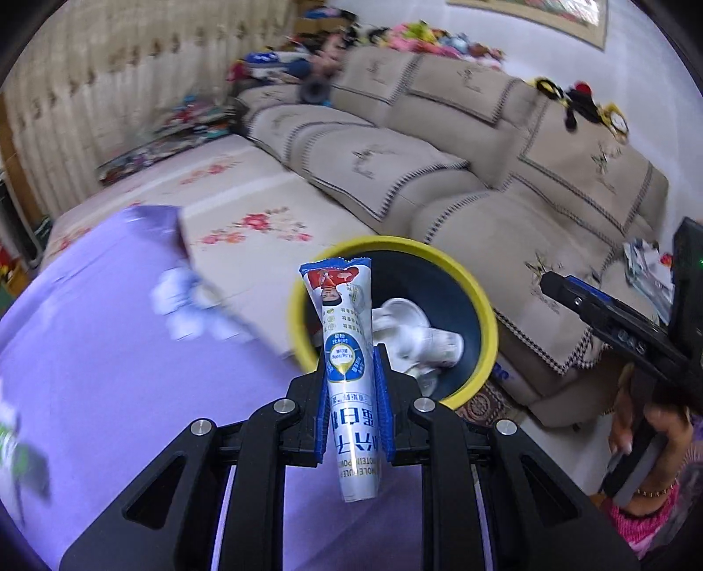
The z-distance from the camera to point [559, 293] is 15.4 cm.
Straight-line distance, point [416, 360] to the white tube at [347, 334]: 24.6 cm.
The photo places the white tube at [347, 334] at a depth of 10.4 cm.
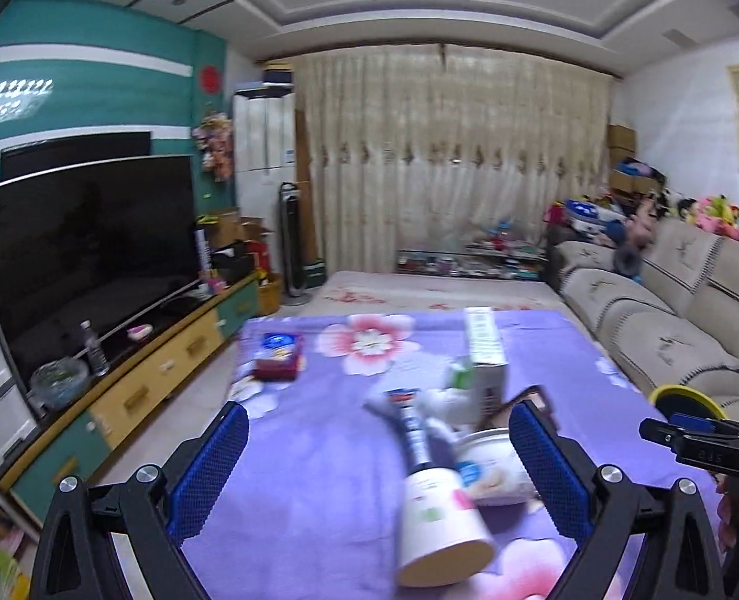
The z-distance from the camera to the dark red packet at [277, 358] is 45.3 cm.
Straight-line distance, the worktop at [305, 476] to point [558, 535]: 26.1 cm.
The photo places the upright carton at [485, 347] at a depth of 28.9 cm.
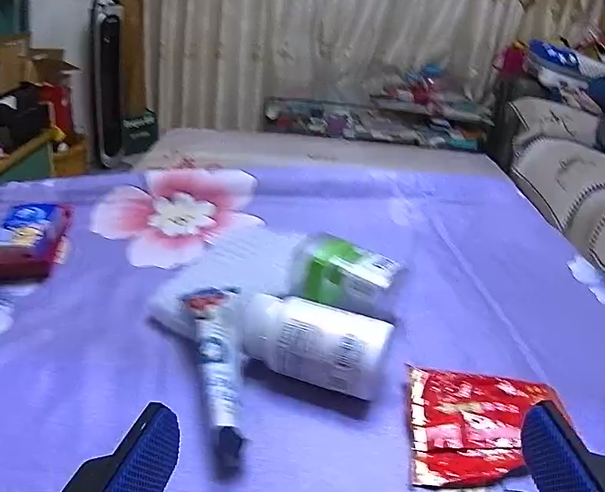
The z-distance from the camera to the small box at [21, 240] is 34.6 cm.
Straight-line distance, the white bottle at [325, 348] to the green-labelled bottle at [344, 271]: 6.8 cm.
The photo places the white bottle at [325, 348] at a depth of 25.1 cm.
